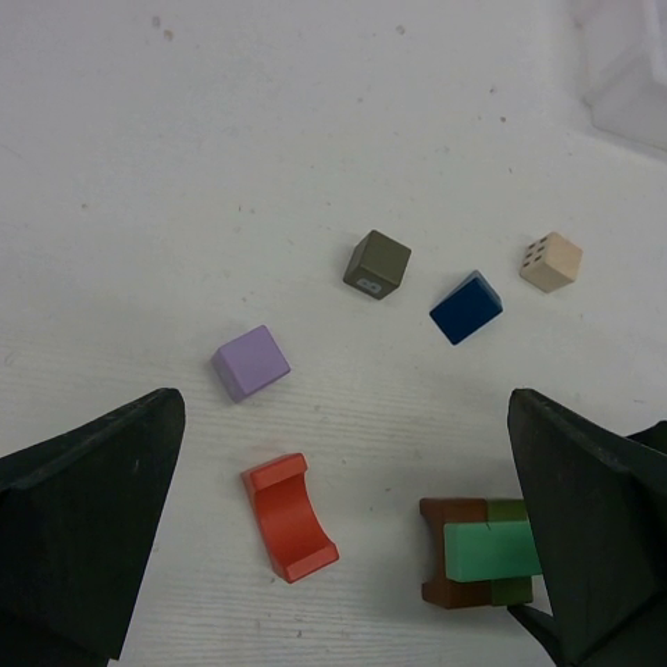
If the beige cube @ (550, 264) were picked up and set down at the purple cube @ (248, 361), it would have traveled across the image to the left.
The translation of the purple cube @ (248, 361) that puts it where the blue block @ (474, 305) is, in camera coordinates, is 13.4 cm to the right, 3.5 cm up and 7.8 cm forward.
Looking at the image, the purple cube @ (248, 361) is positioned relative to the red-orange arch block @ (300, 549) in this vertical direction: up.
